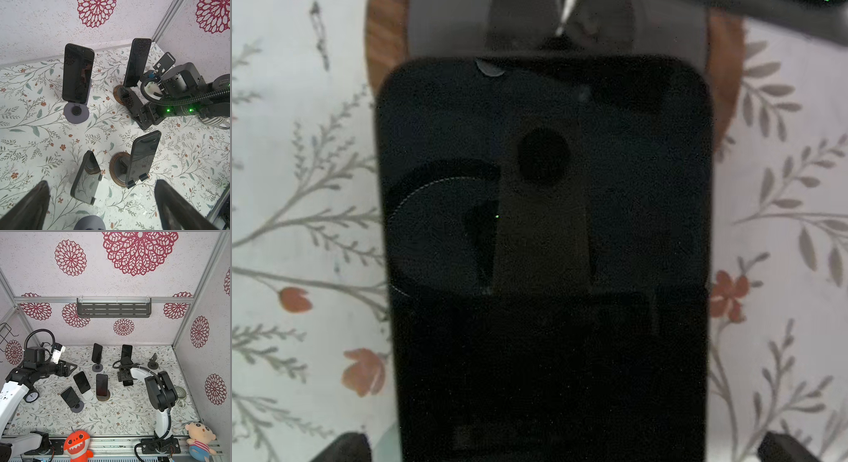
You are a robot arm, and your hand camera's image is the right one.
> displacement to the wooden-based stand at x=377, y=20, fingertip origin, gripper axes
left 44 millimetres, up 82 millimetres and forward 48 millimetres
